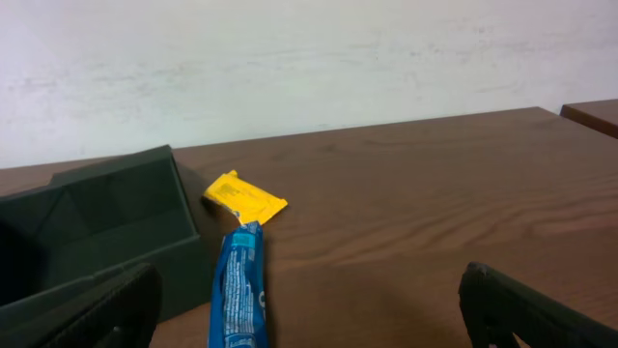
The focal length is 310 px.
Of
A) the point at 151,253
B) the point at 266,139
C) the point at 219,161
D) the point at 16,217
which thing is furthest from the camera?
the point at 266,139

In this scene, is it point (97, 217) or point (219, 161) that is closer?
point (97, 217)

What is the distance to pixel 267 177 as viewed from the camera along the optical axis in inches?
19.31

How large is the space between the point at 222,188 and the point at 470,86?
525mm

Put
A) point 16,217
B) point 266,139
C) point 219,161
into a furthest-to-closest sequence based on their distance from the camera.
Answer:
point 266,139
point 219,161
point 16,217

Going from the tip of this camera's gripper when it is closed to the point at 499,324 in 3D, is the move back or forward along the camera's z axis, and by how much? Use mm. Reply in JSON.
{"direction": "back", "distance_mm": 19}

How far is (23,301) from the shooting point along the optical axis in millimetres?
224

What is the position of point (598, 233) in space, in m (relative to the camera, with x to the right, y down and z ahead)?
(0.319, 0.066, 0.339)

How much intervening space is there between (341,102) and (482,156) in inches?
10.54

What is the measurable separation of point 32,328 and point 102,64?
1.995 feet

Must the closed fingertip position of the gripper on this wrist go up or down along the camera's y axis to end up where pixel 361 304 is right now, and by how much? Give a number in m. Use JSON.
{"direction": "down", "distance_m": 0.085}

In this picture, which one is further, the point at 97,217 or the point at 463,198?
the point at 463,198

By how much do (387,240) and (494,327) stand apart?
28.0 centimetres

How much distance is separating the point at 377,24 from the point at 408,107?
0.576 ft

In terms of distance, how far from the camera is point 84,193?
35.2cm

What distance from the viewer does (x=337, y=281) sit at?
308 millimetres

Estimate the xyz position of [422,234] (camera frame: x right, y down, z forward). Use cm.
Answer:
(13.3, 7.0, 35.7)

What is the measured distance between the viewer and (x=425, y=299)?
0.932 feet

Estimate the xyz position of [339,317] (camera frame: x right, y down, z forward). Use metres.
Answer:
(0.029, 0.127, 0.275)

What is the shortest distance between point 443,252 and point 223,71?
464 mm

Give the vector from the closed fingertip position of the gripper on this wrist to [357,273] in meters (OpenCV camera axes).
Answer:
(0.052, 0.066, 0.221)

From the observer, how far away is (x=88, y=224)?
37.5 cm

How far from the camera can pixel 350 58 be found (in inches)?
22.75

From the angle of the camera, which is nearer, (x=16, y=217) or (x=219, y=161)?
(x=16, y=217)

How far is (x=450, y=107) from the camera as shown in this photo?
2.120ft

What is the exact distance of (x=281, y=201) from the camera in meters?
0.409

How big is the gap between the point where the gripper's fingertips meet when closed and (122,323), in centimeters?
5.0
